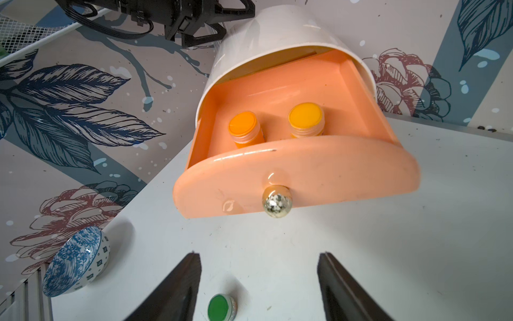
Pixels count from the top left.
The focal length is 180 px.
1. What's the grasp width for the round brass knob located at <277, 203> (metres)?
roughly 0.021 m
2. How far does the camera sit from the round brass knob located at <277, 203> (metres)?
About 0.127 m.
